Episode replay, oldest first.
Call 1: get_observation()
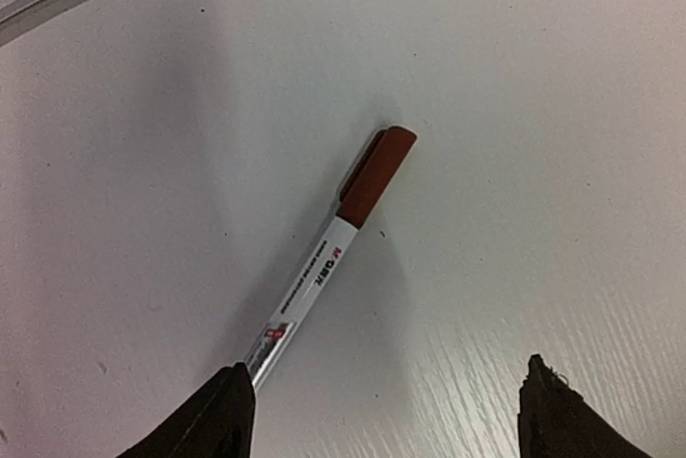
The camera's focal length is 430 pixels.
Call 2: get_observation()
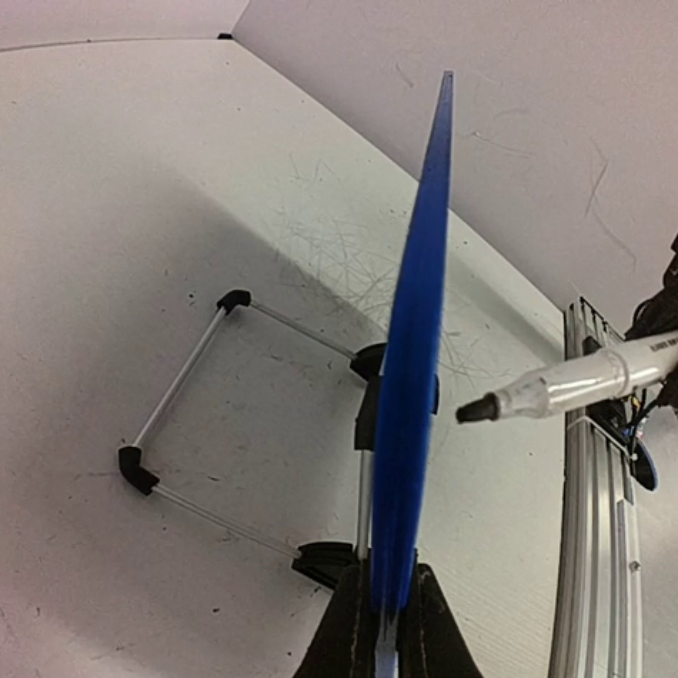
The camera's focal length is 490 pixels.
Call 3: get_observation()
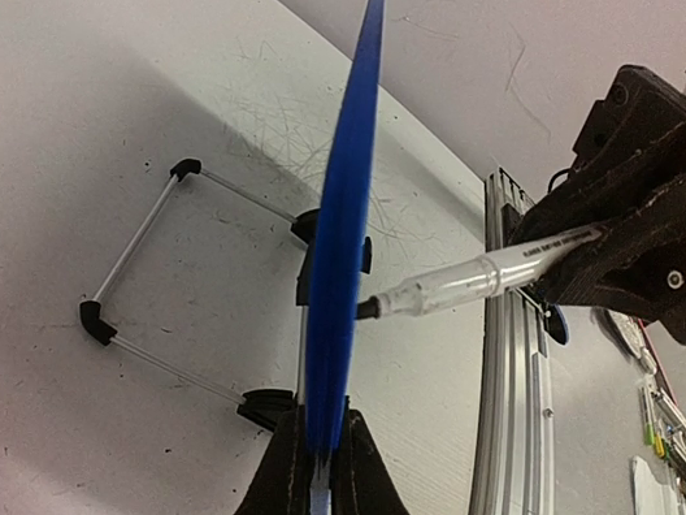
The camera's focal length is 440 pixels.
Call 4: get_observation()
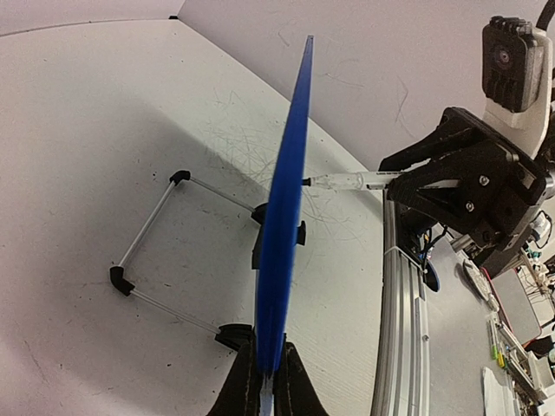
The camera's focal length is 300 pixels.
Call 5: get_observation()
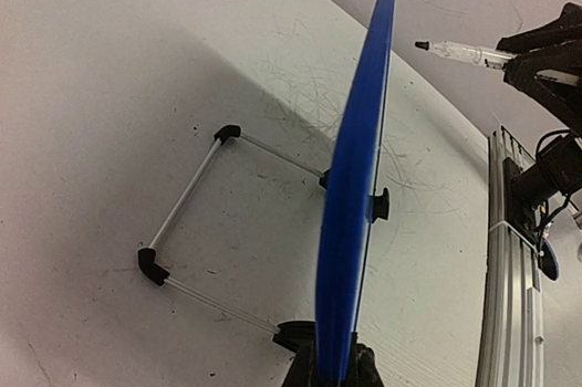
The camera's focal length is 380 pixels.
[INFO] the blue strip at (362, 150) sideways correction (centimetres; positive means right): 0.4
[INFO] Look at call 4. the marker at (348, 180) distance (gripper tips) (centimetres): 9.7
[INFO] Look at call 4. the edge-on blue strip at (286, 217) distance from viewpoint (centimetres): 5.4
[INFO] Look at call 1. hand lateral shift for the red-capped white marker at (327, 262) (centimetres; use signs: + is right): -2.3
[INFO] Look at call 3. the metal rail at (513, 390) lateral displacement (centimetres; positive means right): 18.3
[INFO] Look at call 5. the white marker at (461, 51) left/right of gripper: right
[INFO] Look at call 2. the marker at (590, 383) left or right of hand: right
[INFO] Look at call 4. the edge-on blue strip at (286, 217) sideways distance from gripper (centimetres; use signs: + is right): 0.3
